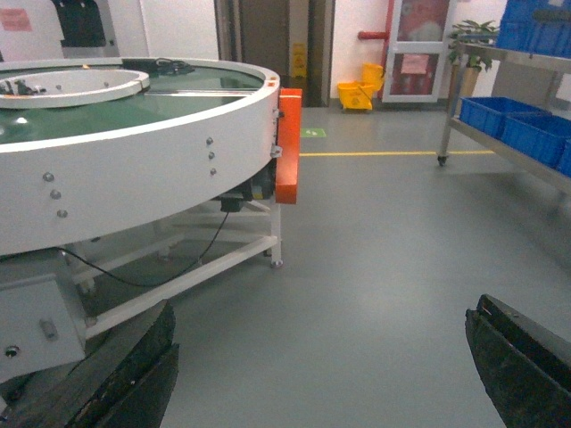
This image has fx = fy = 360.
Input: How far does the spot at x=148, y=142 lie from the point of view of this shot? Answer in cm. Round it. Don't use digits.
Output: eighty-six centimetres
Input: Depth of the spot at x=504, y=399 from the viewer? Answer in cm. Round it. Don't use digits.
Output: nine centimetres
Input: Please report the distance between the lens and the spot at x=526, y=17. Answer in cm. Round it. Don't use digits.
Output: two hundred thirteen centimetres
